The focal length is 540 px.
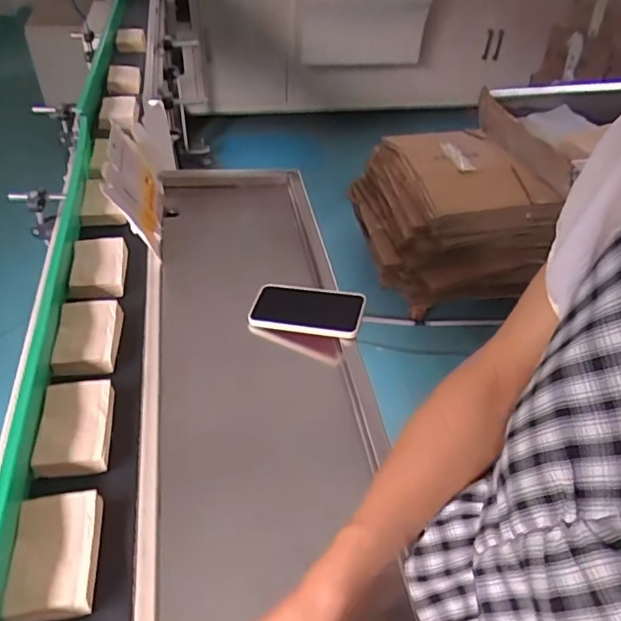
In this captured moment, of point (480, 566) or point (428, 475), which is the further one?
point (428, 475)

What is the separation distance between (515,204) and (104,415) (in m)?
1.635

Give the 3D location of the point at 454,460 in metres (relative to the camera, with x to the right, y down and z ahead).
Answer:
(0.114, 0.118, 0.425)

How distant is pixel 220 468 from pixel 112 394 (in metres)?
0.775

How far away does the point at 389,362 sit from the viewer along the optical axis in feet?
6.492

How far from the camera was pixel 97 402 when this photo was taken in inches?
23.51

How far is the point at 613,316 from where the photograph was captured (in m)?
0.260

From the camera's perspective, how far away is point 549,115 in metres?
1.103

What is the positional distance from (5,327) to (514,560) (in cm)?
216.6

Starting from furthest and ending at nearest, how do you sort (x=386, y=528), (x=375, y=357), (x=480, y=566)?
1. (x=375, y=357)
2. (x=386, y=528)
3. (x=480, y=566)

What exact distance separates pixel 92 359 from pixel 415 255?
129.1cm

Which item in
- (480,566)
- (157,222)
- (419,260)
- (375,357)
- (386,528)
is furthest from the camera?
(375,357)

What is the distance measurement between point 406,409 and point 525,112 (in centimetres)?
119.8

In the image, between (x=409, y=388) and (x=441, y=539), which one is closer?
(x=441, y=539)

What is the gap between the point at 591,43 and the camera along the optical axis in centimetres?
236.5

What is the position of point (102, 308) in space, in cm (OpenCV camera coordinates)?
(-27.3, -0.2, 70.6)

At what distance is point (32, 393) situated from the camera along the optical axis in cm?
58.7

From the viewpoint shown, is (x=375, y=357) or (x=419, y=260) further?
(x=375, y=357)

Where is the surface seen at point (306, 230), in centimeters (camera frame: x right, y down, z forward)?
(-0.9, -16.0, 107.2)

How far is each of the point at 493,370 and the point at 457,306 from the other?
1632mm

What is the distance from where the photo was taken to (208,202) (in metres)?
1.008

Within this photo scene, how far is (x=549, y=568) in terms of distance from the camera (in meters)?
0.267

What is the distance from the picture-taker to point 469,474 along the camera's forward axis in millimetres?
433
